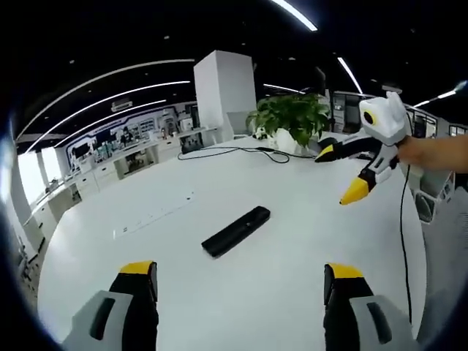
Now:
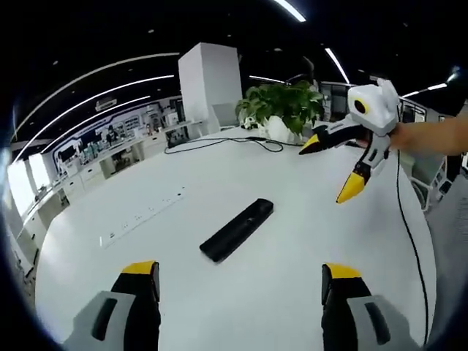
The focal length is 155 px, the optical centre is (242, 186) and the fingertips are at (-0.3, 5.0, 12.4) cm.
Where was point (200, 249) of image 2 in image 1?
[202, 246]
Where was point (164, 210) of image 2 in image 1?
[175, 211]
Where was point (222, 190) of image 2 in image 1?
[228, 197]
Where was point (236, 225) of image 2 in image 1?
[235, 228]
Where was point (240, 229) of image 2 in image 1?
[238, 231]
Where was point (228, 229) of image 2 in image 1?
[228, 231]
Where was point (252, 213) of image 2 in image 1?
[251, 219]
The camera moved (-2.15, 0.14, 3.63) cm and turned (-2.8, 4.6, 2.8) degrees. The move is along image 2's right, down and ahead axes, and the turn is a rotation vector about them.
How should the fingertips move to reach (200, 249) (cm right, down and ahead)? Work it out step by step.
In image 1: (202, 246)
Lens distortion: small
With the camera's turn undone = (202, 246) rotated by (2.8, -4.6, -2.8) degrees = (192, 241)
Parallax in x = 192 - 200 = -8 px, too small to triangulate
Depth: about 21.2 cm
Right of the camera: about -6.2 cm
Down from the camera: about 9.4 cm
From the fingertips = (right, down, depth) - fingertips = (-6.2, 9.4, 21.2) - (-0.3, 5.0, 12.4) = (-5.9, 4.4, 8.8) cm
Would closing now pinch that exact spot? no
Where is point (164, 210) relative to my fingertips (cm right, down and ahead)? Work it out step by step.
In image 1: (175, 211)
Lens distortion: small
With the camera's turn undone = (175, 211) rotated by (2.8, -4.6, -2.8) degrees = (161, 208)
Parallax in x = 161 - 164 = -3 px, too small to triangulate
Depth: about 32.2 cm
Right of the camera: about -17.7 cm
Down from the camera: about 5.3 cm
From the fingertips = (right, down, depth) - fingertips = (-17.7, 5.3, 32.2) - (-0.3, 5.0, 12.4) = (-17.4, 0.3, 19.8) cm
Would closing now pinch that exact spot? no
